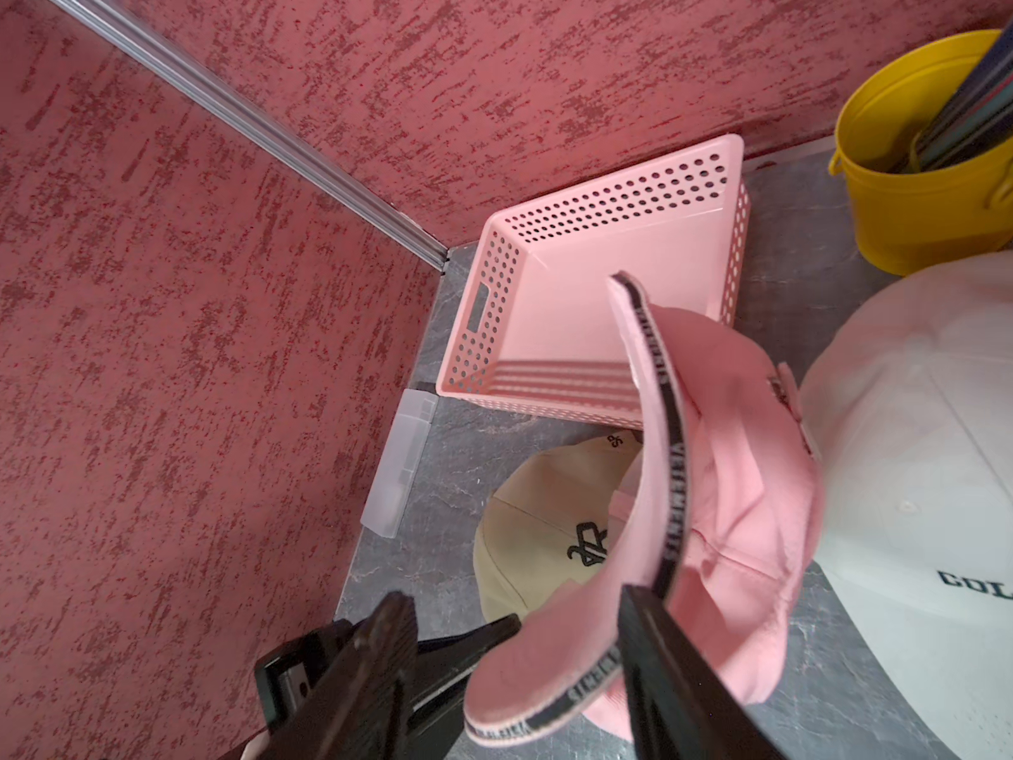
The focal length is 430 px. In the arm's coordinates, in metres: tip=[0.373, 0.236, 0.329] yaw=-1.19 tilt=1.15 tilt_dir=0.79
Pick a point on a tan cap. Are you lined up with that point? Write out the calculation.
Tan cap: pixel (542, 531)
Going straight down, the gripper lands at: (811, 633)
Gap right in the picture ≈ -0.163 m
Gap up in the picture ≈ 0.071 m
Picture right, in the arm's axes = (cos(yaw), sin(yaw)) = (cos(-1.19), sin(-1.19)) = (0.372, -0.928)
Picture up, in the arm's axes = (-sin(yaw), cos(yaw)) = (0.928, 0.372)
Move = gap right · picture right + gap up · picture up = -0.163 · (0.372, -0.928) + 0.071 · (0.928, 0.372) = (0.005, 0.178) m
Goal = tip + move = (0.373, 0.236) + (0.005, 0.178) = (0.378, 0.414) m
Length of the move = √(0.005² + 0.178²) = 0.178 m
Lined up (within 0.02 m)? 0.178 ≥ 0.02, so no
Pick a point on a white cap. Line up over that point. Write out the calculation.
White cap: pixel (964, 391)
Going straight down, the gripper lands at: (811, 633)
Gap right in the picture ≈ 0.112 m
Gap up in the picture ≈ 0.092 m
Picture right, in the arm's axes = (cos(yaw), sin(yaw)) = (cos(-1.19), sin(-1.19)) = (0.372, -0.928)
Picture up, in the arm's axes = (-sin(yaw), cos(yaw)) = (0.928, 0.372)
Move = gap right · picture right + gap up · picture up = 0.112 · (0.372, -0.928) + 0.092 · (0.928, 0.372) = (0.127, -0.070) m
Goal = tip + move = (0.373, 0.236) + (0.127, -0.070) = (0.500, 0.166) m
Length of the move = √(0.127² + (-0.070)²) = 0.145 m
Lined up already (within 0.02 m)? 0.145 ≥ 0.02, so no
